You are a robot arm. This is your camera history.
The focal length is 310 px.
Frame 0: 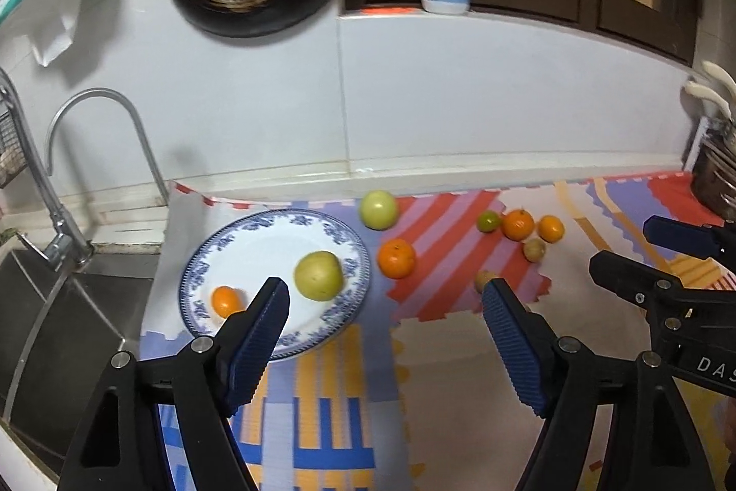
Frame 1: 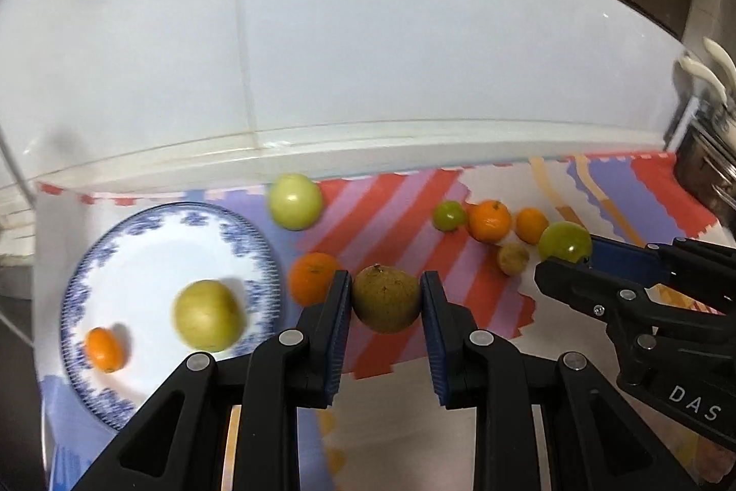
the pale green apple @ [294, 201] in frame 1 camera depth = 0.247 meters.
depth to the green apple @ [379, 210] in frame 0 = 0.368 meters.
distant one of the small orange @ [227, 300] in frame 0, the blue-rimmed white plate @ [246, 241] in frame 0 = The blue-rimmed white plate.
